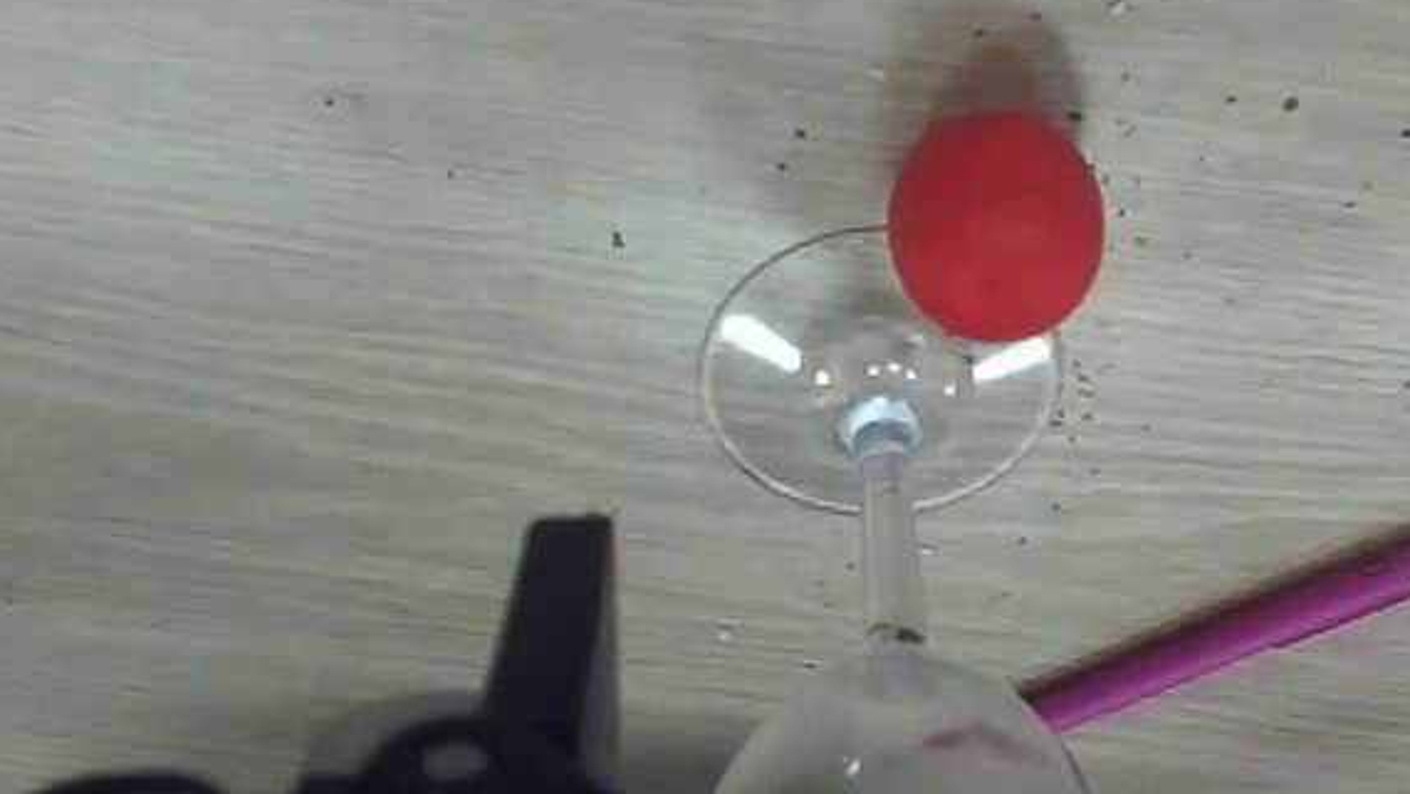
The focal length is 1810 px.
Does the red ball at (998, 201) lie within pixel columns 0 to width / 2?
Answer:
no
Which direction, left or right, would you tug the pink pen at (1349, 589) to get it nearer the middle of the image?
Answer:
left
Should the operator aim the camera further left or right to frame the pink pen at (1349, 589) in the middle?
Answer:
right
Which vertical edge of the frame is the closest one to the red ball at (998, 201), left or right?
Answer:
right
